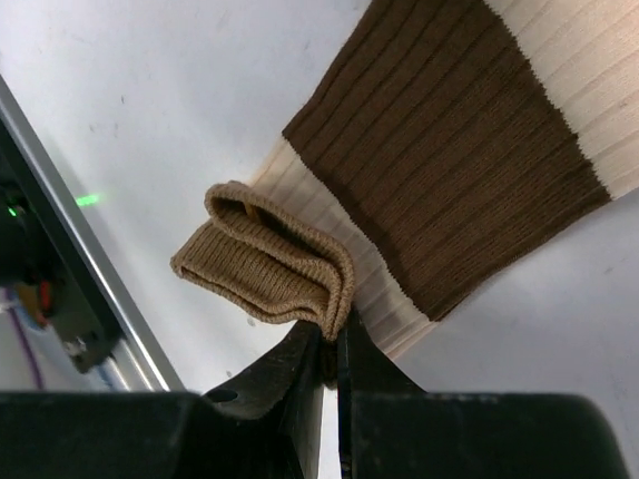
To pick up the folded cuff seen at (x=267, y=261), how wide is it across in millimeters? about 32 millimeters
